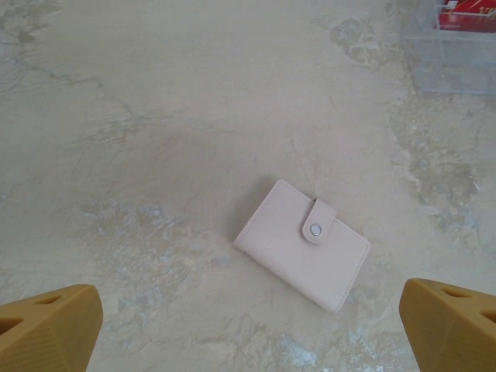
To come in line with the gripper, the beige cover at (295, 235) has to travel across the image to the left.
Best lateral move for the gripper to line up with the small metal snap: right.
